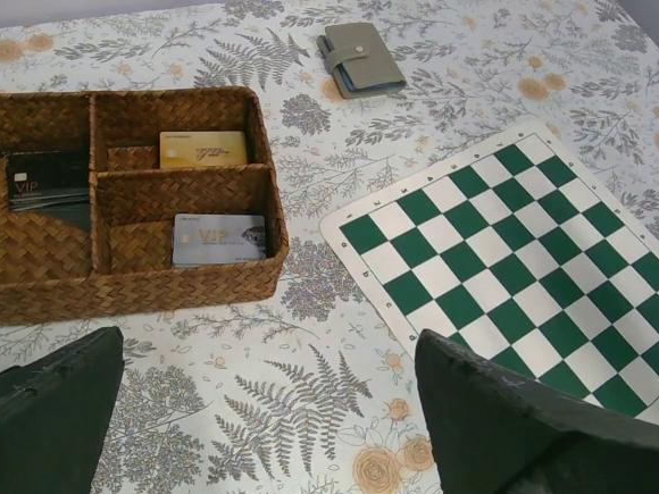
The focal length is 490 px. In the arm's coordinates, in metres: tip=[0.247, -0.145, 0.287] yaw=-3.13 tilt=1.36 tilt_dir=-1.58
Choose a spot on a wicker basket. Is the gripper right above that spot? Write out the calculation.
Wicker basket: at (60, 283)
Going straight down, the gripper lands at: (228, 459)
Error right in the image: about -0.132 m
Error up in the image: about 0.111 m
Image right, in the arm's axes = (cos(yaw), sin(yaw)) = (cos(-3.13), sin(-3.13)) = (-1.000, -0.012)
Image up, in the arm's axes = (-sin(yaw), cos(yaw)) = (0.012, -1.000)
Move = error right * image right + error up * image up = -0.132 * (-1.000, -0.012) + 0.111 * (0.012, -1.000) = (0.133, -0.109) m
New position = tip + move = (0.247, -0.145) + (0.133, -0.109) = (0.380, -0.254) m
Length of the move = sqrt(0.133^2 + (-0.109)^2) = 0.172 m
Lined up (within 0.02 m)? 0.172 >= 0.02, so no
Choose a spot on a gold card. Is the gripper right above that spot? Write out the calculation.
Gold card: at (208, 148)
Going straight down, the gripper lands at: (228, 459)
Error right in the image: about -0.034 m
Error up in the image: about 0.289 m
Image right, in the arm's axes = (cos(yaw), sin(yaw)) = (cos(-3.13), sin(-3.13)) = (-1.000, -0.012)
Image up, in the arm's axes = (-sin(yaw), cos(yaw)) = (0.012, -1.000)
Move = error right * image right + error up * image up = -0.034 * (-1.000, -0.012) + 0.289 * (0.012, -1.000) = (0.037, -0.289) m
New position = tip + move = (0.247, -0.145) + (0.037, -0.289) = (0.284, -0.434) m
Length of the move = sqrt(0.037^2 + (-0.289)^2) = 0.291 m
Lined up (within 0.02 m)? 0.291 >= 0.02, so no
